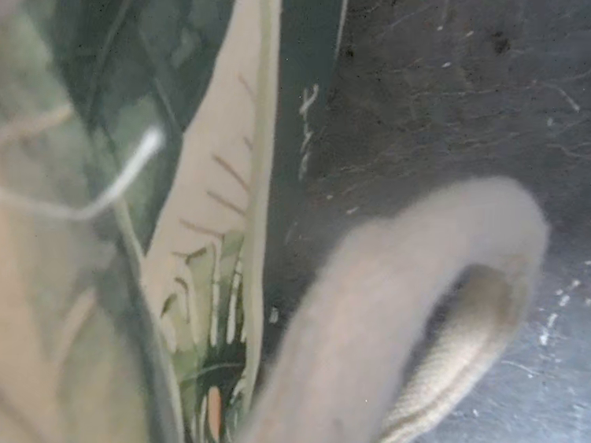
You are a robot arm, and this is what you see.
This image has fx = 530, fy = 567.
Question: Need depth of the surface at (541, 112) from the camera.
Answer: Roughly 202 millimetres.

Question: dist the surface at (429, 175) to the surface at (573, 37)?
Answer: Roughly 59 millimetres.

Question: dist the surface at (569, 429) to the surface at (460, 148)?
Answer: Roughly 97 millimetres.

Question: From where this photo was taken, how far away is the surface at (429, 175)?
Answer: Roughly 219 millimetres.

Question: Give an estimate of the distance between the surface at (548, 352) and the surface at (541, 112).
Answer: Roughly 76 millimetres.

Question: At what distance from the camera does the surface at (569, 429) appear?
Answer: Roughly 195 millimetres.

